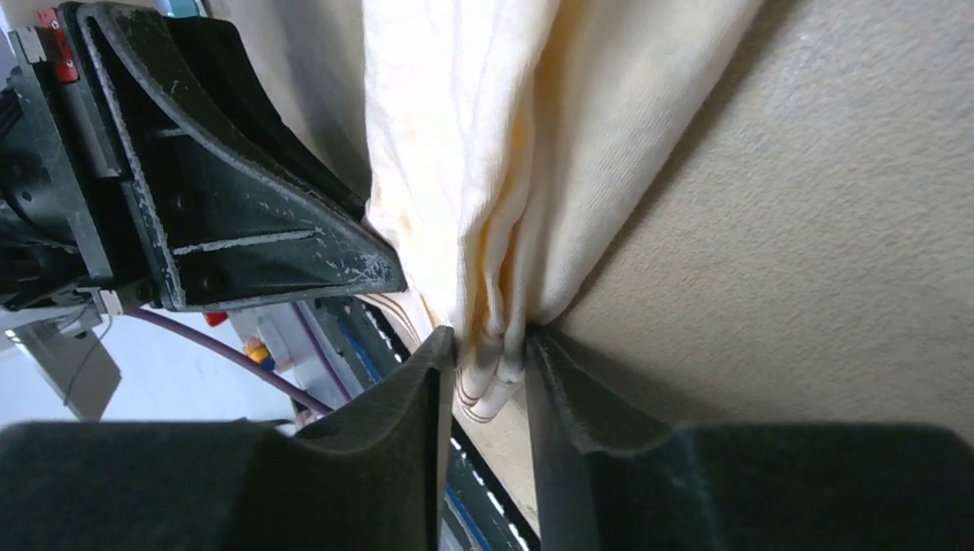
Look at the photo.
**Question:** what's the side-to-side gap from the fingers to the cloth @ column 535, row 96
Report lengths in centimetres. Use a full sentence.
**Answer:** In the left-right direction, the cloth @ column 535, row 96 is displaced from the claw by 0.9 cm right.

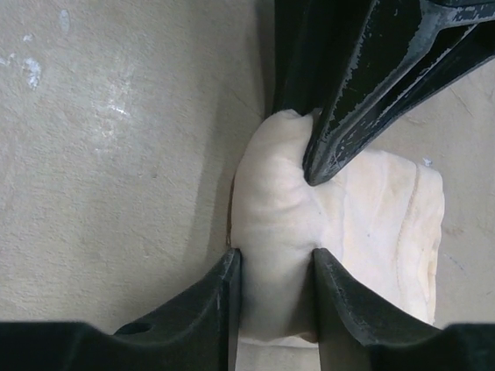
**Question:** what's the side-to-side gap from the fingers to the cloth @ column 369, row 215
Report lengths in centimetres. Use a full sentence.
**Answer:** In the left-right direction, the cloth @ column 369, row 215 is displaced from the claw by 4.4 cm right.

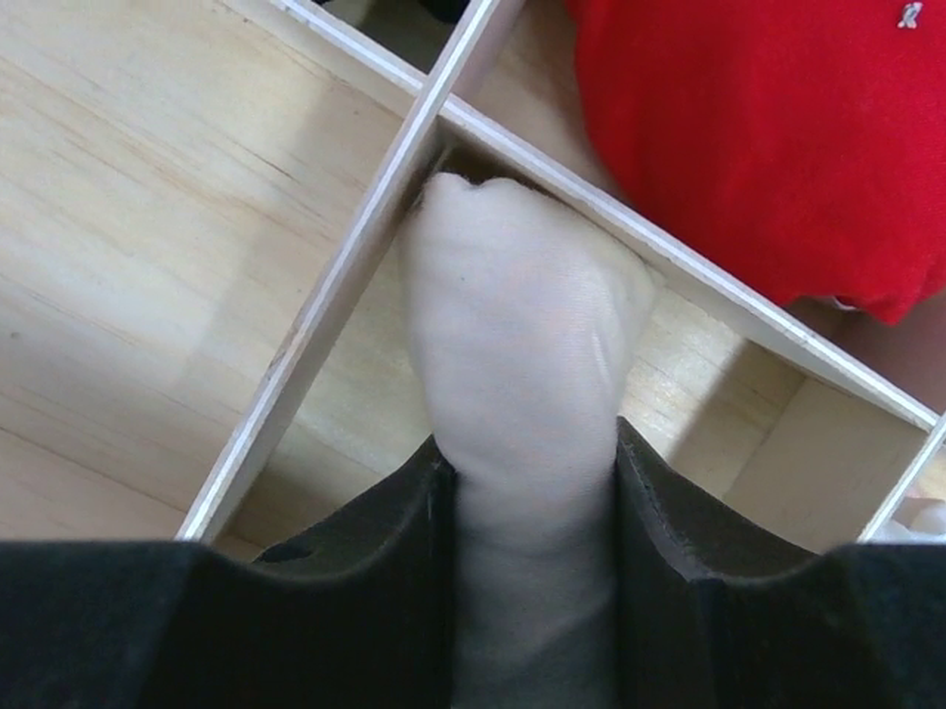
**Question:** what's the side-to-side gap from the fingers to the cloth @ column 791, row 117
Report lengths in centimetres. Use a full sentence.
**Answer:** In the left-right direction, the cloth @ column 791, row 117 is displaced from the claw by 4.2 cm right.

